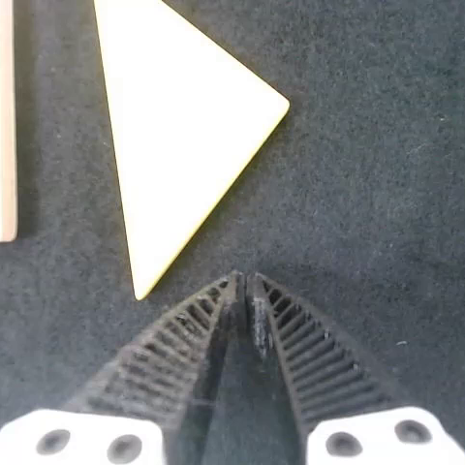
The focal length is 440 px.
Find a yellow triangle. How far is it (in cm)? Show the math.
Location: (171, 126)
Edges: (115, 150), (274, 128)
Apparent size = √((274 − 115)² + (150 − 128)²) = 161 px
True size ≈ 5.4 cm
Depth = focal length × true size ÷ apparent size = 440 × 5.4 ÷ 161 = 14.8 cm
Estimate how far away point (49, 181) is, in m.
0.151
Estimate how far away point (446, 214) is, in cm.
15.6
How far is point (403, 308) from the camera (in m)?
0.157
